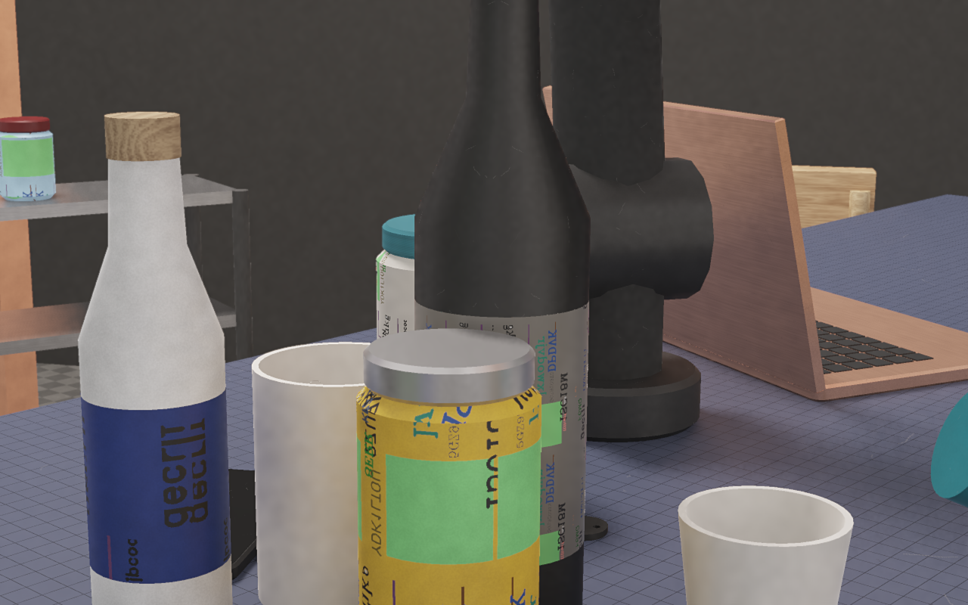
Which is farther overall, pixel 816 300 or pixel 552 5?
pixel 816 300

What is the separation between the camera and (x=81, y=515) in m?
0.81

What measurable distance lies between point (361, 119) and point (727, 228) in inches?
118.10

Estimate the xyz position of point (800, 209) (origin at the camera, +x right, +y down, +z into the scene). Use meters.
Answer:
(0.447, -0.132, 2.124)

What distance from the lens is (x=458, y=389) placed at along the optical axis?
555mm

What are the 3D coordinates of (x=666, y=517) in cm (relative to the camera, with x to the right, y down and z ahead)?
(9.9, 11.7, 81.7)

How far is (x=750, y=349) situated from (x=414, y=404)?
57.5 centimetres

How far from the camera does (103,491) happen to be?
0.62 meters

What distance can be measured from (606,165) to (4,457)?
0.41 metres

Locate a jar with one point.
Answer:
[448,470]

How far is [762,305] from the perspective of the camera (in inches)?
41.65

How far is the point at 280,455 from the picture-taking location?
67.1cm

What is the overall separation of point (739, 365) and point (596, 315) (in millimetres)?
201

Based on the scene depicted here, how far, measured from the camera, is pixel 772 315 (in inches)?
41.38

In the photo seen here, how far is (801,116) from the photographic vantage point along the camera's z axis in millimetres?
3730

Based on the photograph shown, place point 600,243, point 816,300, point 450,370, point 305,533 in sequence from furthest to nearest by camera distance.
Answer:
point 816,300, point 600,243, point 305,533, point 450,370

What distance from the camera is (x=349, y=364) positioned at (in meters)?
0.73

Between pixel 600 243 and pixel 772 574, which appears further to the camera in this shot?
pixel 600 243
